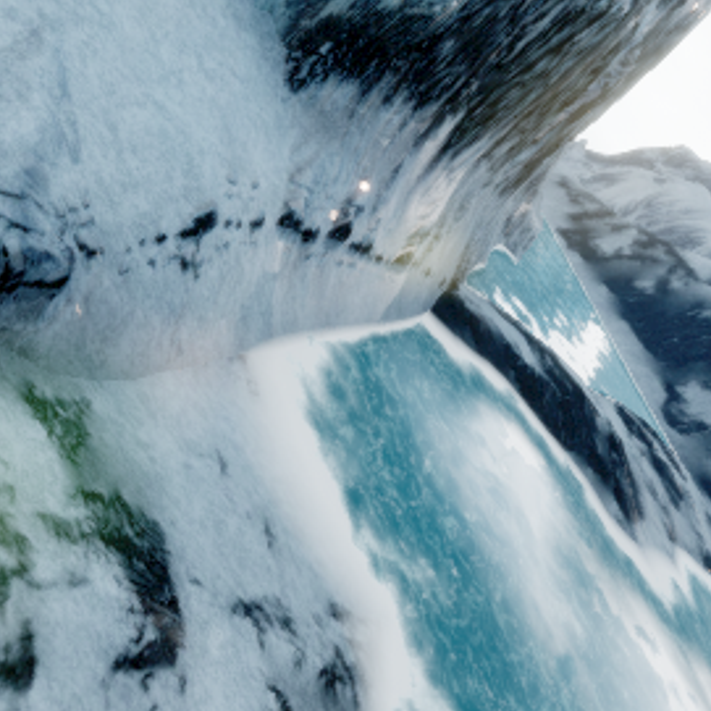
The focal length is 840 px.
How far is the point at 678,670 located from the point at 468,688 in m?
9.20

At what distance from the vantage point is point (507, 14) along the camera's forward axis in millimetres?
10410

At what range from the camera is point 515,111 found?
12.2m

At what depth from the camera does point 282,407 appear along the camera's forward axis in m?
9.08

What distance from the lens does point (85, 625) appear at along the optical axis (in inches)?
190

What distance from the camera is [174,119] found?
7385 mm

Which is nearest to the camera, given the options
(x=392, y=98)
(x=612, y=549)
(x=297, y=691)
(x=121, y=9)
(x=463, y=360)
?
(x=297, y=691)

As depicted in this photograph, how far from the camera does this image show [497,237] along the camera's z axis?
77.3 ft

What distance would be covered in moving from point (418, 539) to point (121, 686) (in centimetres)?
609

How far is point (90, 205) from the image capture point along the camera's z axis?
6297mm

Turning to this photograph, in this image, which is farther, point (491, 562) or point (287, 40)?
point (491, 562)

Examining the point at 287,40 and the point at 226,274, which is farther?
the point at 287,40

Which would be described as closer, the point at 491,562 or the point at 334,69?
the point at 334,69

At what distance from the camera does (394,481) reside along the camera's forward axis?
10.9m

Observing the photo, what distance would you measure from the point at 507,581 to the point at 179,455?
7.10 meters

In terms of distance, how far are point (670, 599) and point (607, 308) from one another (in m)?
18.2

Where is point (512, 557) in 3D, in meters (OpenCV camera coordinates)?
(2.38, 3.04, 13.15)

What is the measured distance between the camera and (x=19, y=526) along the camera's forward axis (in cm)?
474

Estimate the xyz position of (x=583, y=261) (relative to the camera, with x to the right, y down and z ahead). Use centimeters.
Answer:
(984, -420, 3657)

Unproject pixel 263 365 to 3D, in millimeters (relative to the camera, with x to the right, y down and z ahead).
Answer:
(-1018, 90, 9188)

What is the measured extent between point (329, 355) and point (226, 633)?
17.3 feet

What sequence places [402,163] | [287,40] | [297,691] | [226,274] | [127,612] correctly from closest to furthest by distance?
[127,612] < [297,691] < [226,274] < [287,40] < [402,163]

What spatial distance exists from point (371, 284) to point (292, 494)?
457 centimetres
